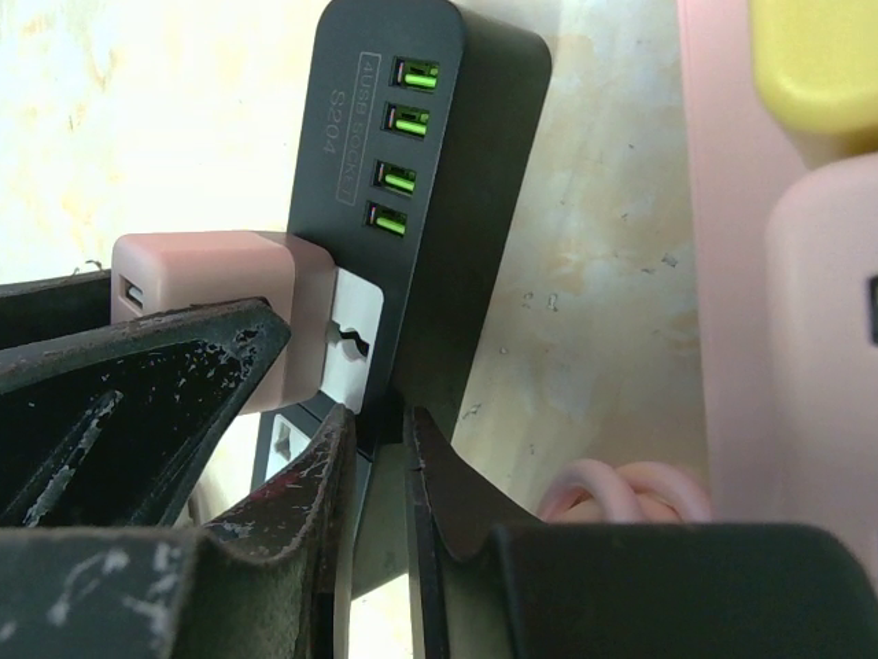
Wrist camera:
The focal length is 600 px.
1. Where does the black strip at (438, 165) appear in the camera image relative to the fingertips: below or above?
Above
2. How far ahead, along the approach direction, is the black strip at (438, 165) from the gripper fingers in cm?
2.3 centimetres
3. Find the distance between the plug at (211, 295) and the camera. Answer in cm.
12.1 centimetres
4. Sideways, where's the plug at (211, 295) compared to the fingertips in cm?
Left 3.5 centimetres
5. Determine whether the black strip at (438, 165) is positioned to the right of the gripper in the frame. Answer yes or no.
Yes
